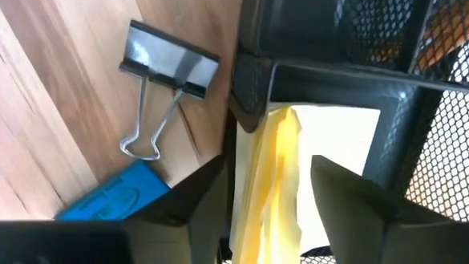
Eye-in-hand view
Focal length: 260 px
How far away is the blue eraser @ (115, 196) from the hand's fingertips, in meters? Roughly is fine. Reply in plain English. The blue eraser @ (115, 196) sits 0.07 meters from the gripper's fingertips.
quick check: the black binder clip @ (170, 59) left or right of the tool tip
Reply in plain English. In this image, the black binder clip @ (170, 59) sits on the gripper's left.
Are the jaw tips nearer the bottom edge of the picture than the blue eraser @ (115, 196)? No.
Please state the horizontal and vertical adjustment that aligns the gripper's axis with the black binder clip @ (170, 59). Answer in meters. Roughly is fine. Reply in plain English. The alignment correction needed for the black binder clip @ (170, 59) in the gripper frame is 0.04 meters to the left and 0.04 meters up.
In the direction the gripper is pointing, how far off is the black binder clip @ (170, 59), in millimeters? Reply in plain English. Only counting the approach direction, the black binder clip @ (170, 59) is forward of the fingertip plane by 5 millimeters.
